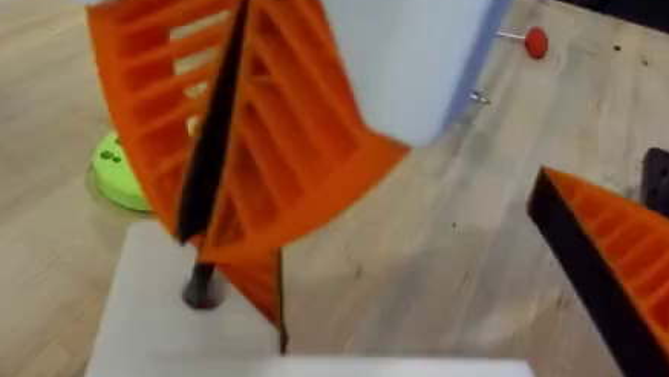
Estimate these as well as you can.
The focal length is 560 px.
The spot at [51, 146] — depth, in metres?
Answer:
0.416
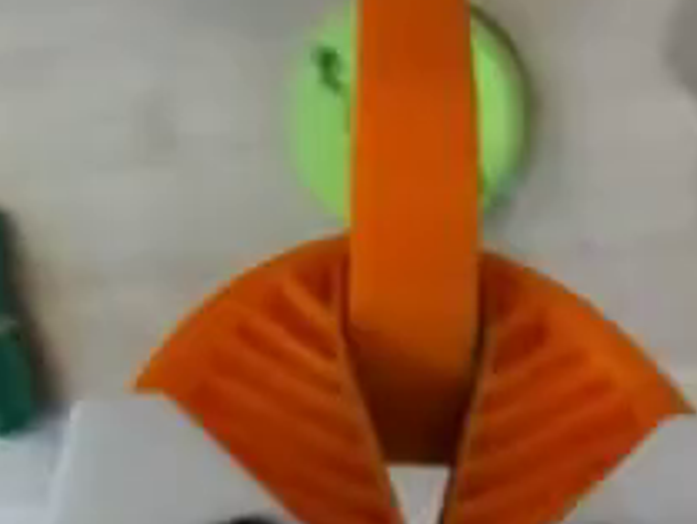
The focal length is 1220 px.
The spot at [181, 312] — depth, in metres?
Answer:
0.508
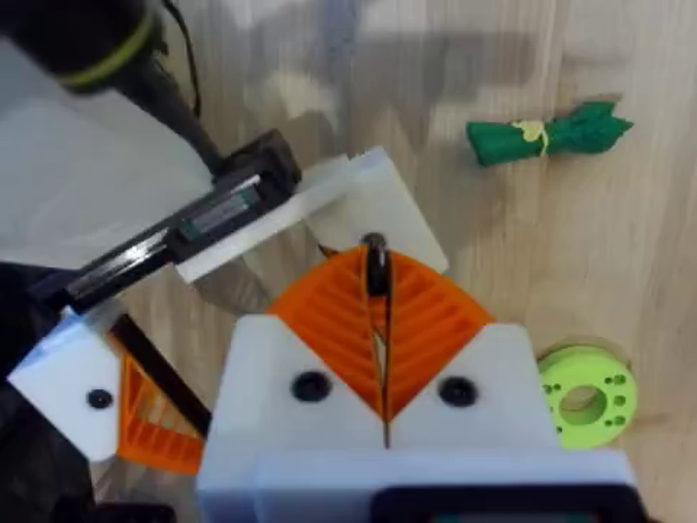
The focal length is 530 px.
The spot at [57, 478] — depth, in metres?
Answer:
1.691
